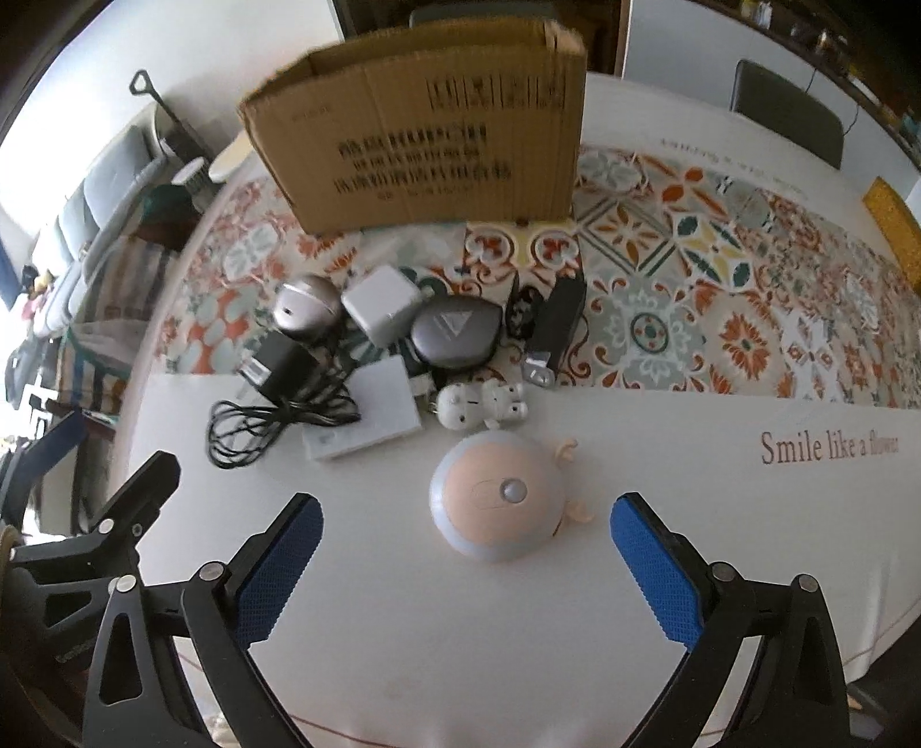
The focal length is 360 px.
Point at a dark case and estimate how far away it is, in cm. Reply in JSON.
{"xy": [457, 334], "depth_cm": 20.7}
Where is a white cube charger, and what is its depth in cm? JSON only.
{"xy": [382, 304], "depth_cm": 21.6}
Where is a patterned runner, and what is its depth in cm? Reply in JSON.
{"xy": [691, 287], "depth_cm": 23.4}
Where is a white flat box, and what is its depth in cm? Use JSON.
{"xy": [368, 419], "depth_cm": 20.7}
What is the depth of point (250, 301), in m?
0.273
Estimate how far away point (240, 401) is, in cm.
24.0
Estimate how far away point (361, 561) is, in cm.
19.4
